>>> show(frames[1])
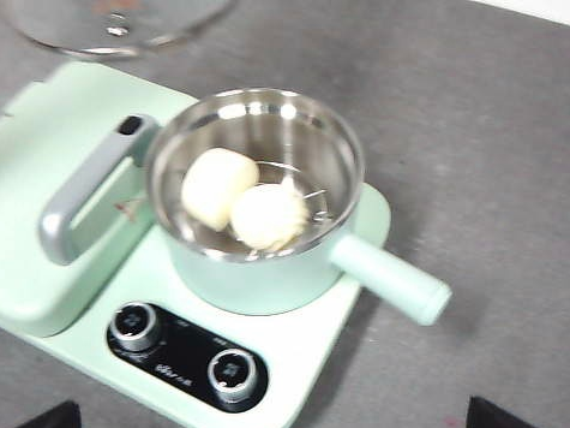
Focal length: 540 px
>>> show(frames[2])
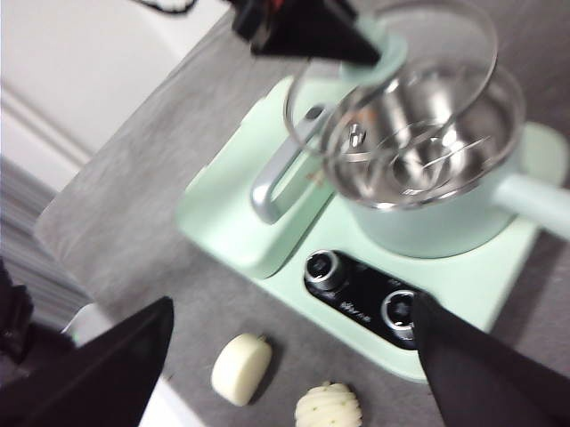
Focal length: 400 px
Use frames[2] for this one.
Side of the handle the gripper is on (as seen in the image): left
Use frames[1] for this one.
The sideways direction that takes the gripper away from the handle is right.
